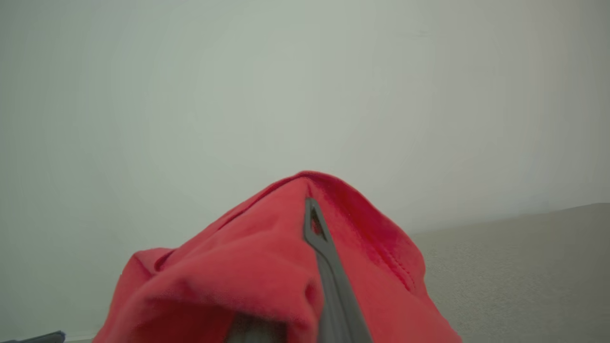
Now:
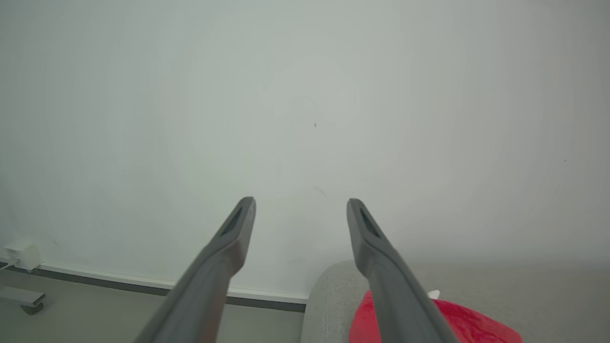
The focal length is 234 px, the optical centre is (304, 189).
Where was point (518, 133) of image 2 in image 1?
[409, 128]
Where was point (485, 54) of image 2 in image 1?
[372, 75]
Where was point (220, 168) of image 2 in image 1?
[172, 194]
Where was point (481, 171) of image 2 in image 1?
[391, 160]
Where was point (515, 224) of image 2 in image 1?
[428, 198]
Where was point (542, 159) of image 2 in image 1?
[430, 145]
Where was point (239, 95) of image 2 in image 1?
[185, 125]
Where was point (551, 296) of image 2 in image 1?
[460, 238]
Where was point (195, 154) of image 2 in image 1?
[146, 184]
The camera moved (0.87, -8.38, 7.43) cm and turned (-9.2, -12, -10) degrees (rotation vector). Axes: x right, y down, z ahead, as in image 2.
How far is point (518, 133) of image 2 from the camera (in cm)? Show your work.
Match in image 1: (409, 128)
Lens distortion: too large to triangulate
Estimated depth: about 45.0 cm
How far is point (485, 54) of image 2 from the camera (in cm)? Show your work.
Match in image 1: (372, 75)
Lens distortion: too large to triangulate
Estimated depth: about 40.7 cm
